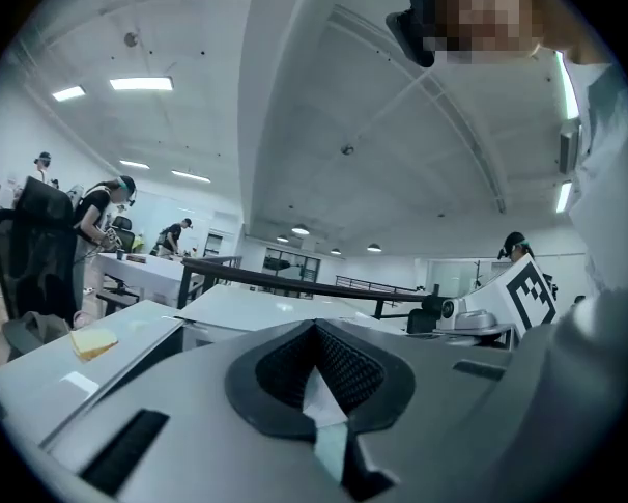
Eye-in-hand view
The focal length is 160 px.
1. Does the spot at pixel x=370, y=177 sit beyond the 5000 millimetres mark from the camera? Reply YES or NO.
NO.
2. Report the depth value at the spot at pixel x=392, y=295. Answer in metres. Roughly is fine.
Roughly 1.39 metres from the viewpoint.
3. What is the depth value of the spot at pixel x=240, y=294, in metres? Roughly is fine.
Looks like 0.39 metres.
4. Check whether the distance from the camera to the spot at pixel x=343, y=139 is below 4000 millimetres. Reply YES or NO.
YES.
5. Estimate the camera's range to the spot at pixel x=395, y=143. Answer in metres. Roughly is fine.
The camera is 2.05 metres from the spot at pixel x=395, y=143.
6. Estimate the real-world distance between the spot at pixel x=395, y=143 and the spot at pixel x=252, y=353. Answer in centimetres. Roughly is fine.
I'd say 300 centimetres.
